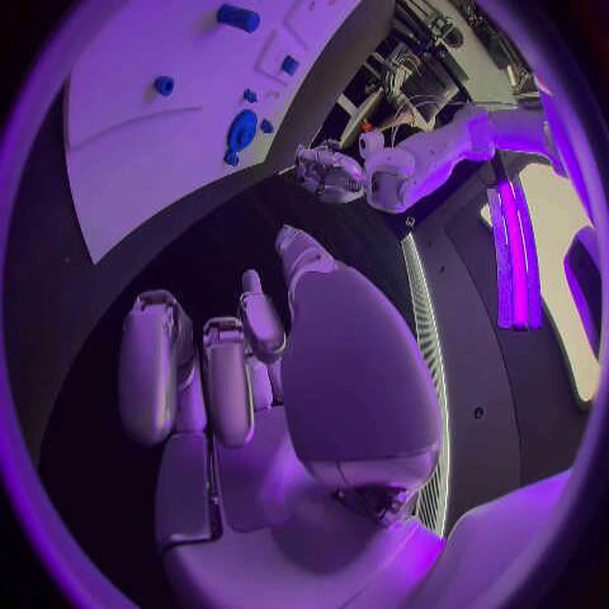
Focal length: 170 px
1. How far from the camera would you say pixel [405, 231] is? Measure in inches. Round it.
100in
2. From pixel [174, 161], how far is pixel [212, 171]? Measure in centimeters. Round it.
9cm
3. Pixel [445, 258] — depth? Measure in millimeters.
1739mm
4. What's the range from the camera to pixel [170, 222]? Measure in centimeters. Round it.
21cm
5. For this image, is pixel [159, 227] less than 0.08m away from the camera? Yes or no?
No
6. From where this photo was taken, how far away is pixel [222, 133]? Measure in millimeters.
185mm
